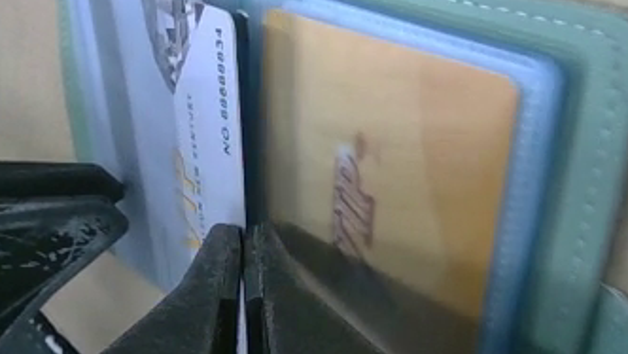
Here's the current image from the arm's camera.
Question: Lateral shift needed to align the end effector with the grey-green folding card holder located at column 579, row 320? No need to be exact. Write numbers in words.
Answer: Right five centimetres.

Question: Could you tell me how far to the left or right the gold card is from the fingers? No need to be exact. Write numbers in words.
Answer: Right three centimetres.

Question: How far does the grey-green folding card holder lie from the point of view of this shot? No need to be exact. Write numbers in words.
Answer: Eleven centimetres.

